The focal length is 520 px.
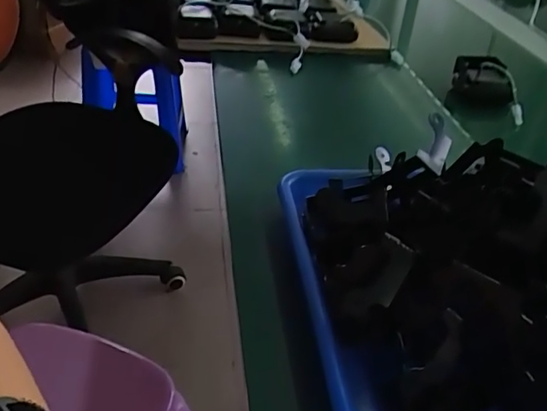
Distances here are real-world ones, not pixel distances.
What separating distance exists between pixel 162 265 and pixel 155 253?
0.037m

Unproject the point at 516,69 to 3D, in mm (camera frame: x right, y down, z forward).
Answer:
(623, -347, 1327)

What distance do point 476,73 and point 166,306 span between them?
99.3 cm

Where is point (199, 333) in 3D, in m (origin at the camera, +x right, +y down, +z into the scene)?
(-0.202, 0.349, 1.417)

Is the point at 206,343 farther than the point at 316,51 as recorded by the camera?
Yes

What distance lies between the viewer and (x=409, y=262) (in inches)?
12.44

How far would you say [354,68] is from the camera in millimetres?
770

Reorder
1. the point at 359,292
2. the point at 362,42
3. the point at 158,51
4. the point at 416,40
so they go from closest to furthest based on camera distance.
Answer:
the point at 359,292
the point at 362,42
the point at 158,51
the point at 416,40

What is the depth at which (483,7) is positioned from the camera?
3.231 feet

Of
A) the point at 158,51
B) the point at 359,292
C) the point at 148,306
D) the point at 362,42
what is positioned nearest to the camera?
the point at 359,292

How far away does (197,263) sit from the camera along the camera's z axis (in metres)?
1.386

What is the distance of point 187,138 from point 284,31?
4.543 feet

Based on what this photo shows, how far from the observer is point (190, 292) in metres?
1.396

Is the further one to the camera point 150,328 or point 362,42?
point 150,328

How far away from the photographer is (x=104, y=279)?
1.341 meters

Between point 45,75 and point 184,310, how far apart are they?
1.509 meters

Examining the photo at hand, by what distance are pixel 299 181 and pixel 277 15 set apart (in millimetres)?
428

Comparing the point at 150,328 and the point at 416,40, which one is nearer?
the point at 150,328

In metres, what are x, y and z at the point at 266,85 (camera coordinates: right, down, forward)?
(-0.009, -0.158, 0.680)

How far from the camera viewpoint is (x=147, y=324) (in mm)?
1393

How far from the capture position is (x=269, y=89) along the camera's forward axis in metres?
0.665

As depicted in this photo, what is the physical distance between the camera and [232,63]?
2.468 feet

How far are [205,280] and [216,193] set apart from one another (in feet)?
1.508
